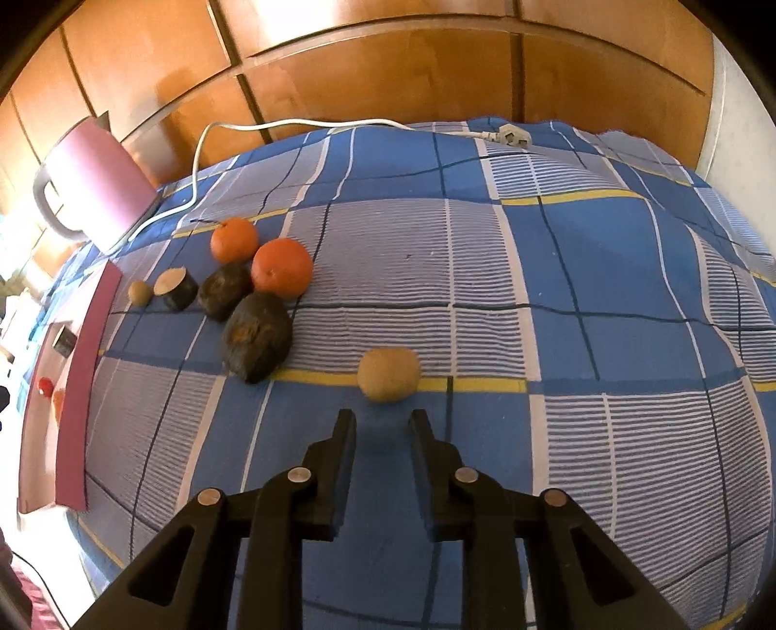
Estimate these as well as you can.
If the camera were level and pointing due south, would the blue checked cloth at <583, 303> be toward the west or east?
west
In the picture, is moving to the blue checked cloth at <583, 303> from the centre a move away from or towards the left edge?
away from
